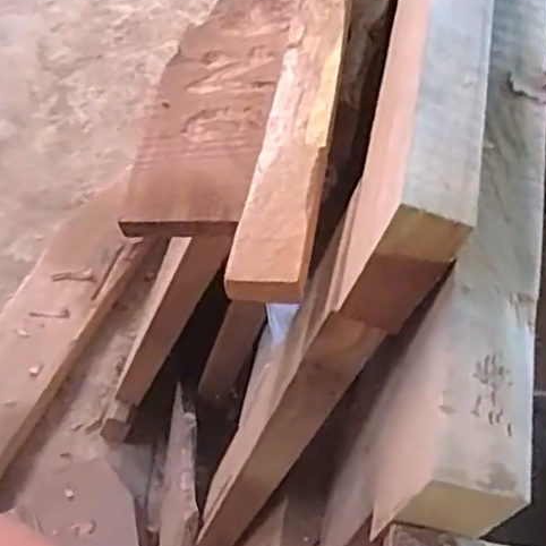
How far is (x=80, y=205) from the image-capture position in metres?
1.385

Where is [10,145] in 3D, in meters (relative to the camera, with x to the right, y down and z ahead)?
(-0.553, -0.266, 1.528)

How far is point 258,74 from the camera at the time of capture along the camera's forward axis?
53.1 cm

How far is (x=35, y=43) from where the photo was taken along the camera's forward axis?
1739 millimetres

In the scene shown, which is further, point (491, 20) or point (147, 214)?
point (147, 214)

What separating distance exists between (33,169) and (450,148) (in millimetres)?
1278

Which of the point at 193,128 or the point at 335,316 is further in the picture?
the point at 193,128

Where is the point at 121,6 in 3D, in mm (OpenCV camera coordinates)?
(-382, -668, 1851)

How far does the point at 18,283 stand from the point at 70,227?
14.3 centimetres

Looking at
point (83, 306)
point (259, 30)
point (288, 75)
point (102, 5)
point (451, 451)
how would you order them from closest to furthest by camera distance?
1. point (451, 451)
2. point (288, 75)
3. point (259, 30)
4. point (83, 306)
5. point (102, 5)

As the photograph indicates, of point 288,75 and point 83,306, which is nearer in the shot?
point 288,75

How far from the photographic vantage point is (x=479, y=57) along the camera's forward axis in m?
0.367

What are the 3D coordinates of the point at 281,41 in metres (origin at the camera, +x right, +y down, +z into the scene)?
(0.006, -0.169, 0.539)

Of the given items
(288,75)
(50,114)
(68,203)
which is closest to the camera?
(288,75)

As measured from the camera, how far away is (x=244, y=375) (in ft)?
2.610

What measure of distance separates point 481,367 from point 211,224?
0.709 ft

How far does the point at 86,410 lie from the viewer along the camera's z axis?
1160mm

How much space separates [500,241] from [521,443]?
0.094 meters

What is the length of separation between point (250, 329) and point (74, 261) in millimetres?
619

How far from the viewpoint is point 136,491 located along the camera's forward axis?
3.686 feet

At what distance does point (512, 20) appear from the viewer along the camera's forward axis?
406mm

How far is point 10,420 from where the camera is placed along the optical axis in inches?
44.44

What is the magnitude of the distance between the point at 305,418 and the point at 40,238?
40.27 inches
